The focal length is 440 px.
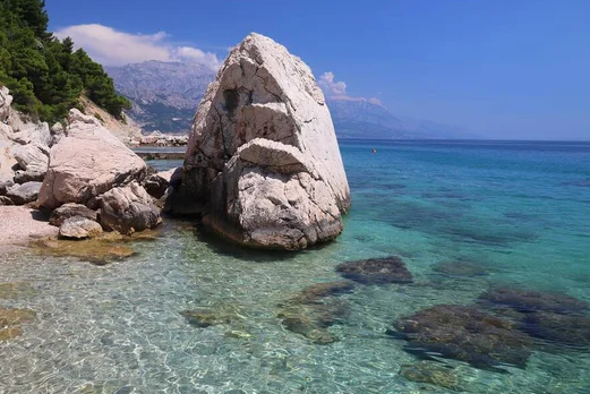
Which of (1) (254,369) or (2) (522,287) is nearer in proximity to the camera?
(1) (254,369)

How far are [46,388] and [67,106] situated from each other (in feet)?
183

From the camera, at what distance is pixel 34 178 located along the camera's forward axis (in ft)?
65.6

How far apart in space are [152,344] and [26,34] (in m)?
58.9

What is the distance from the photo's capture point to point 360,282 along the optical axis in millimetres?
12041

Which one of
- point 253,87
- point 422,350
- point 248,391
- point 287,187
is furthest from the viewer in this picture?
point 253,87

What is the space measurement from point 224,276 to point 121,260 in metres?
3.26

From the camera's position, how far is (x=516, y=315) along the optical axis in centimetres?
1017

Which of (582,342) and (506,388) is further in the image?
(582,342)

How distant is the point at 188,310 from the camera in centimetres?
978

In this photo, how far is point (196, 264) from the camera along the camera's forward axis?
43.1 feet

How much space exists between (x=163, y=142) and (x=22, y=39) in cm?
2549

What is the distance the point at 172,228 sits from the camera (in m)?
17.6

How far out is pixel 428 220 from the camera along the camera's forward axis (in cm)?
2128

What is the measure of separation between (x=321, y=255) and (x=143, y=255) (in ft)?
18.7

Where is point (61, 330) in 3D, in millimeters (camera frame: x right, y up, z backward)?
(-4588, -2615, -8469)

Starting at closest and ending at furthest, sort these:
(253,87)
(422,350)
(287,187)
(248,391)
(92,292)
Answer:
(248,391) < (422,350) < (92,292) < (287,187) < (253,87)

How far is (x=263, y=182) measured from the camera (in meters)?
15.2

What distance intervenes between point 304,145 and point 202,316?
9.59 m

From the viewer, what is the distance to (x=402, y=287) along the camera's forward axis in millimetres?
11795

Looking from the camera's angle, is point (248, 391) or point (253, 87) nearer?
point (248, 391)

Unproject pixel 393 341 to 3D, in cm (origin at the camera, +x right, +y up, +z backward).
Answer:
(193, -284, -874)

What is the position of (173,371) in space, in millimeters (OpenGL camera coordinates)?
(-2045, -2948, -7338)
